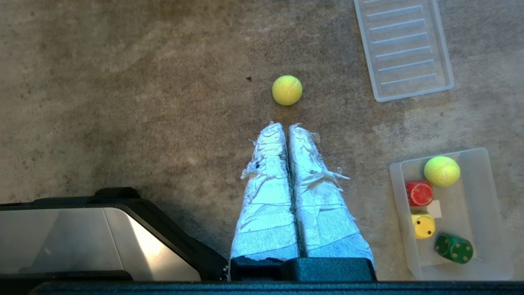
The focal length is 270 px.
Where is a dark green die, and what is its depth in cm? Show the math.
Pixel: (454, 248)
Edge pixels: (449, 259), (458, 236)
Size in pixels = √((458 − 449)² + (259 − 236)²) = 25 px
Actual size ≈ 5.5 cm
Depth = focal length × actual size / size in pixels = 270 × 5.5 / 25 = 59.4 cm
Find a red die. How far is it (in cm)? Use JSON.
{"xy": [418, 192], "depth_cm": 57.1}
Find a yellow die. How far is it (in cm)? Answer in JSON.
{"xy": [424, 225], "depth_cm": 56.7}
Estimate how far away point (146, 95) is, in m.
0.647
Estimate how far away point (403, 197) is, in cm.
57.2
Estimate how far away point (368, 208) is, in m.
0.622
